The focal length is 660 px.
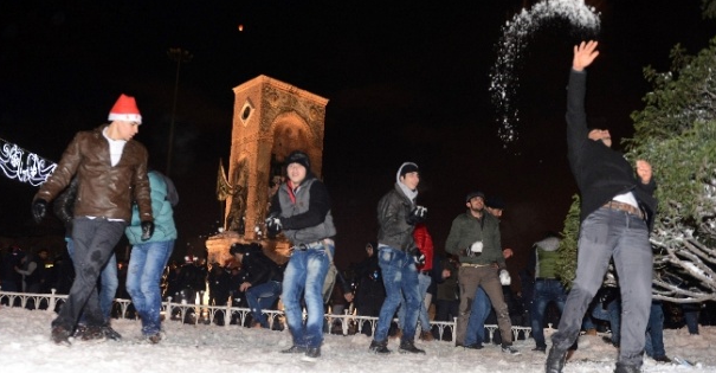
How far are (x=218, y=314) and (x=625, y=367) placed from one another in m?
8.87

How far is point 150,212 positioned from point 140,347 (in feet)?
3.57

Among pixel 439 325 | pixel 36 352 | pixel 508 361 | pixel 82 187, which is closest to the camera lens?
pixel 36 352

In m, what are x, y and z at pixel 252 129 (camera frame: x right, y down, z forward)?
(-6.58, -3.55, 41.14)

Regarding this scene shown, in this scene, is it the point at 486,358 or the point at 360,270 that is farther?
the point at 360,270

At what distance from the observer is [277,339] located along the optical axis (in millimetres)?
8283

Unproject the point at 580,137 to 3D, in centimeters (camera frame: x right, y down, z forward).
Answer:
(155, -34, 459)

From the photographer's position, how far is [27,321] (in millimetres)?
7335

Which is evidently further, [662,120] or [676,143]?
[662,120]

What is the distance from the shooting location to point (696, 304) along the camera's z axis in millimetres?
7978

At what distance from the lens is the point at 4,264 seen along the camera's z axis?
42.9 ft

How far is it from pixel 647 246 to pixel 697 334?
22.2 ft

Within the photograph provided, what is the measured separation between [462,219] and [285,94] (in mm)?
35287

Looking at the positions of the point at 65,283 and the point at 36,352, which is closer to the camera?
the point at 36,352

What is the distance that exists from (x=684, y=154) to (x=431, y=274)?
600 cm

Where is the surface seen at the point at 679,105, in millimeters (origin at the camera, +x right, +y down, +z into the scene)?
(2953, -739, 6056)

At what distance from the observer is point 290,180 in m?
5.87

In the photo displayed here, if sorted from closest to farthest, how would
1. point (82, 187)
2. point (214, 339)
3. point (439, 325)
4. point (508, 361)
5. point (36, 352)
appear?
point (36, 352), point (82, 187), point (508, 361), point (214, 339), point (439, 325)

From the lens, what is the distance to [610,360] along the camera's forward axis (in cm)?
628

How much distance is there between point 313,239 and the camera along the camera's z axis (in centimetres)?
564

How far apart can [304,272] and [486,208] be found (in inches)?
153

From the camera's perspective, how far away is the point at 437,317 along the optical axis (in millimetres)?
12219

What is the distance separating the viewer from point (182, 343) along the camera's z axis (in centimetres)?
640
